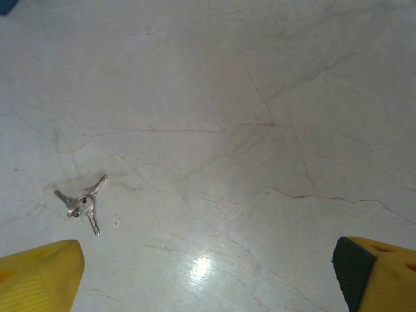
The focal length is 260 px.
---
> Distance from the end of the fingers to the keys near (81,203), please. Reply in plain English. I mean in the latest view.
My estimate: 0.190m.
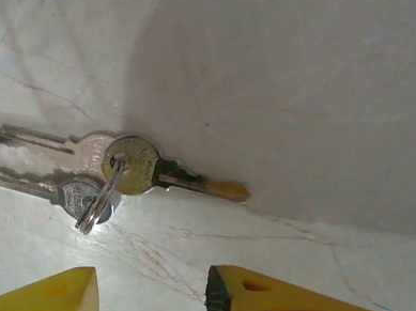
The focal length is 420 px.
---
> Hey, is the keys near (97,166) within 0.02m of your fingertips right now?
No
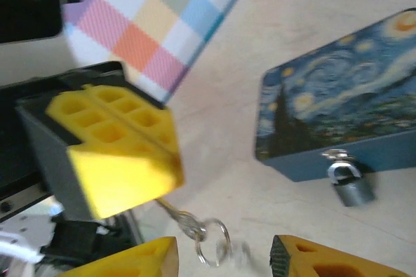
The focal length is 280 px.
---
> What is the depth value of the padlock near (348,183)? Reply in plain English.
It's about 0.266m away.
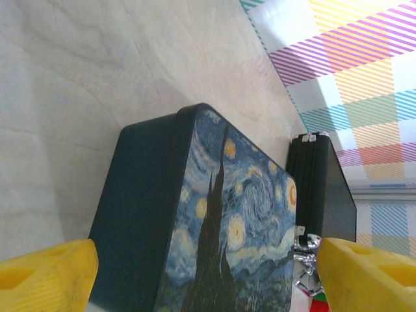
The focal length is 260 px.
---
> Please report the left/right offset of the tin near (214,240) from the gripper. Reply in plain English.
About 0.005m to the right.
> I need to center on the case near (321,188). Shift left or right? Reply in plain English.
Right, no doubt.
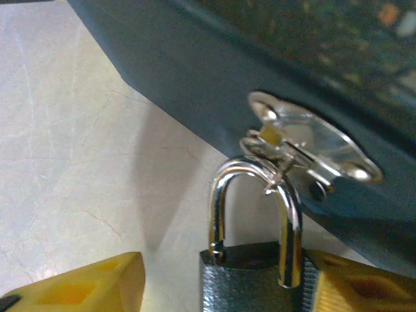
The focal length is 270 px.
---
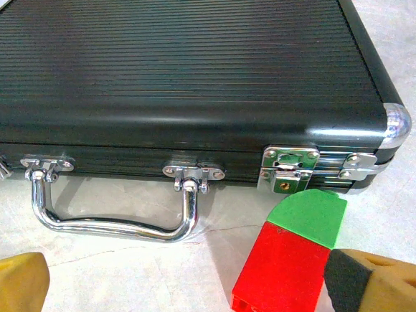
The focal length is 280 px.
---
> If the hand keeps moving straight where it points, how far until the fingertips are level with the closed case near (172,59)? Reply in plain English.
Estimated 0.112m.
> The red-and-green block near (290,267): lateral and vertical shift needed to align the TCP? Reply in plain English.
0.045m to the right and 0.023m down, roughly.
